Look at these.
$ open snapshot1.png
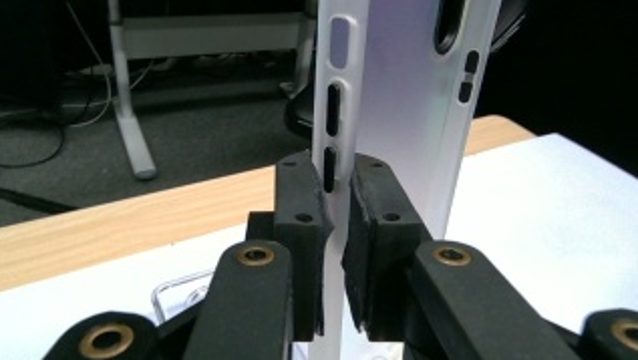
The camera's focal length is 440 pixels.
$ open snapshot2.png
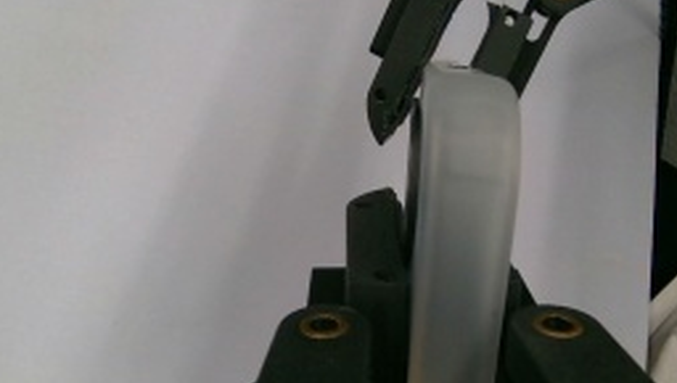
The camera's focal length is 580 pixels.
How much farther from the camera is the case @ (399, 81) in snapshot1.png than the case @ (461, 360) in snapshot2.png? 6.8 cm.
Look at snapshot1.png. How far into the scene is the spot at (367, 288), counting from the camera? ~8.4 cm.
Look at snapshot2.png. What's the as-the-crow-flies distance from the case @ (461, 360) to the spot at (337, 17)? ~31.9 cm.
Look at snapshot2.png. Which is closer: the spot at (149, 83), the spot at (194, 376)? The spot at (194, 376).
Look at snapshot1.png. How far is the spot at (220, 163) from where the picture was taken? ~154.0 cm.
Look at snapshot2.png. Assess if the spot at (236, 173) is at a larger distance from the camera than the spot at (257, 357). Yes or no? Yes.
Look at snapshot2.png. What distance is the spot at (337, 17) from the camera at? ~37.0 cm.
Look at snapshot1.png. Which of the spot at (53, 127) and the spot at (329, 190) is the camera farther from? The spot at (53, 127).
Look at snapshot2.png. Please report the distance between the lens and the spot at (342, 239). ~30.3 cm.
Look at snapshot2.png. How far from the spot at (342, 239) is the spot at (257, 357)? ~7.5 cm.
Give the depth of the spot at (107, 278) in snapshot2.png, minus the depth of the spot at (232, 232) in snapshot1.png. -11.4 cm.
